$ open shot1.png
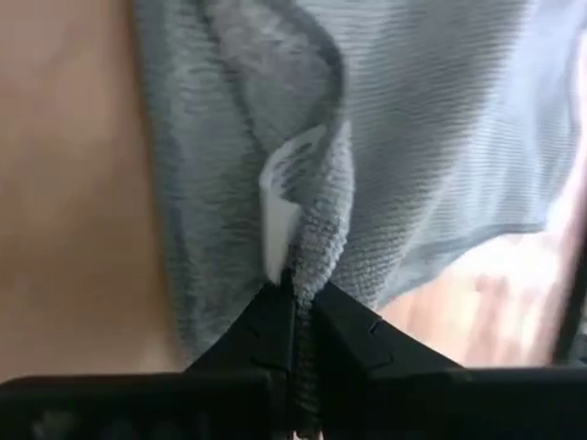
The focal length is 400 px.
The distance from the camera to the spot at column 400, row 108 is 14.0 centimeters.
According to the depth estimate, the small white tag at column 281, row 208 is 10.3 centimeters from the camera.
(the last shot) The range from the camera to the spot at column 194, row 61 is 9.0 centimeters.
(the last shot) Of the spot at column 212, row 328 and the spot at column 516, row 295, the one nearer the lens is the spot at column 212, row 328.
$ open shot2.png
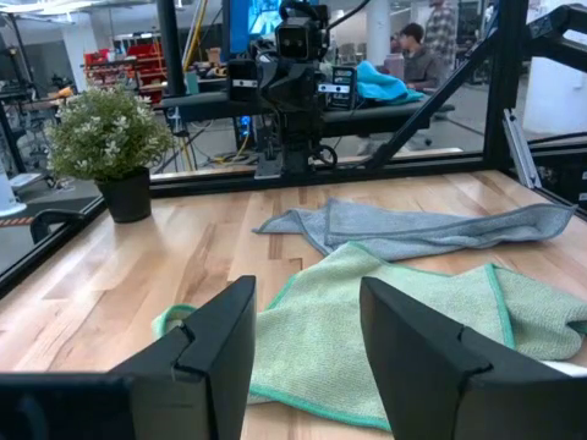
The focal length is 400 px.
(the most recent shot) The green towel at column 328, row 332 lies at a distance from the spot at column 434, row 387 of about 28.5 centimeters.
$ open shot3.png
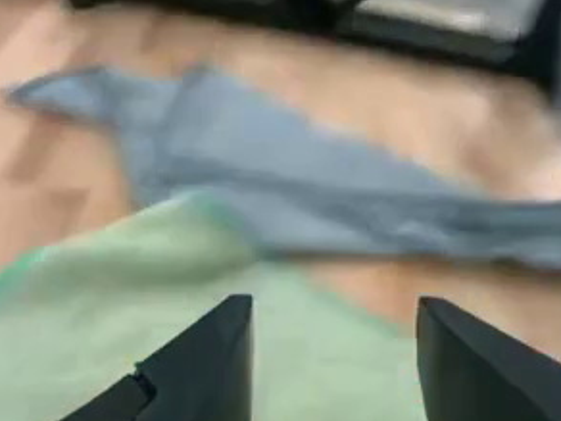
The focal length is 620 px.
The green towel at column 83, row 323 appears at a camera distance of 27.1 centimeters.
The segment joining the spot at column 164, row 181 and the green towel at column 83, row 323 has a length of 10.8 centimeters.
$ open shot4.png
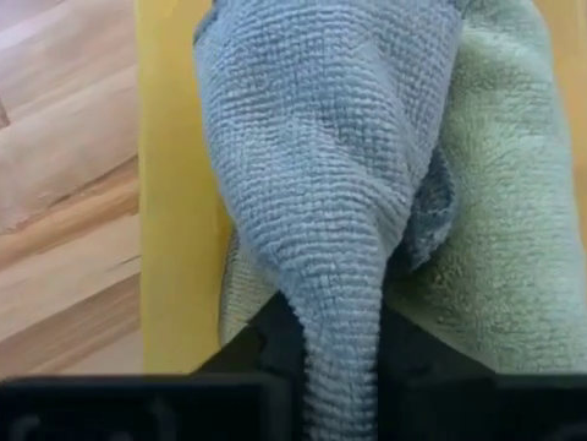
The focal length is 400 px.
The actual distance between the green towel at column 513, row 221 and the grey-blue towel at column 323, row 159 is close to 4.7 centimeters.
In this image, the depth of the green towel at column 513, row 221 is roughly 9.0 centimeters.
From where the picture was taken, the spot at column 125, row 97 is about 17.9 centimeters away.
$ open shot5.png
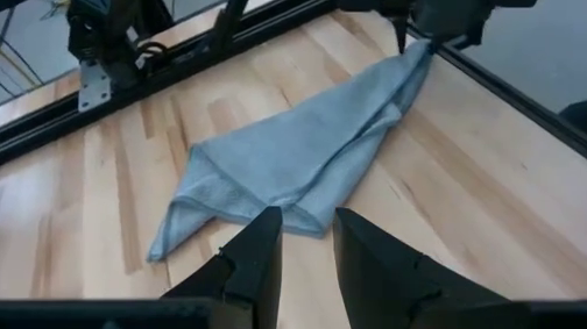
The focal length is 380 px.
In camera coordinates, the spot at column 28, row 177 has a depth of 48.2 centimeters.
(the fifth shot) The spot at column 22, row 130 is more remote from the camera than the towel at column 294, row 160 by 16.6 centimeters.
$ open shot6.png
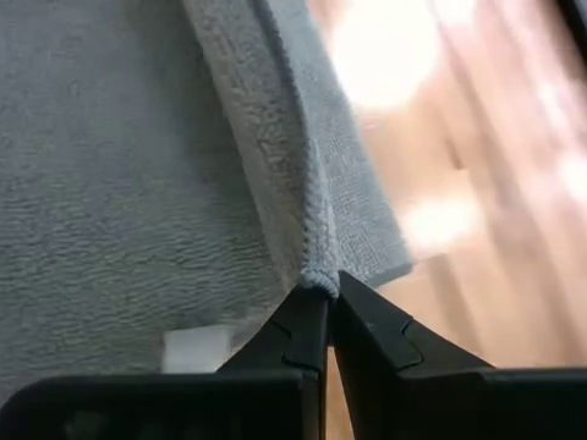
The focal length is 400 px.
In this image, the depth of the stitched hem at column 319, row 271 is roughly 9.9 centimeters.
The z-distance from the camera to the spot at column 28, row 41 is 13.5 centimeters.
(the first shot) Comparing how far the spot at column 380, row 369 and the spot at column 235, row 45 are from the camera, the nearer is the spot at column 380, row 369.
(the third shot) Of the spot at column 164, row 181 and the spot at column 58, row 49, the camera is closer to the spot at column 164, row 181.
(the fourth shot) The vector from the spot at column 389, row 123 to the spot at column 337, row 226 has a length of 2.3 centimeters.
